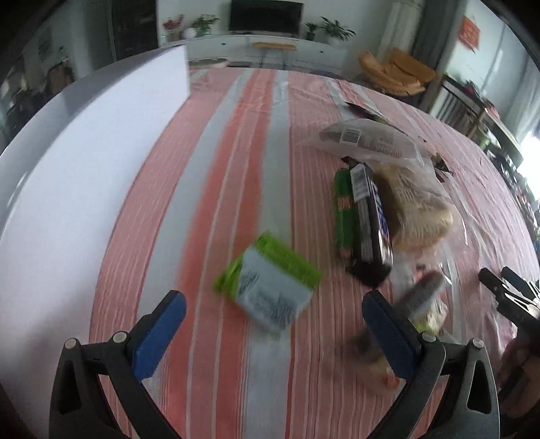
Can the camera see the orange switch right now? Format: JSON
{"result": false}
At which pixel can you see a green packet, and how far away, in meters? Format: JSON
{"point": [270, 290], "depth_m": 0.137}
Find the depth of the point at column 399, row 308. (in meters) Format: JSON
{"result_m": 0.129}
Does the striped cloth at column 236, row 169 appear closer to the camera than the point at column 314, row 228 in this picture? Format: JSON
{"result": false}
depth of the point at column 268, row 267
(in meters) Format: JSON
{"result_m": 0.144}
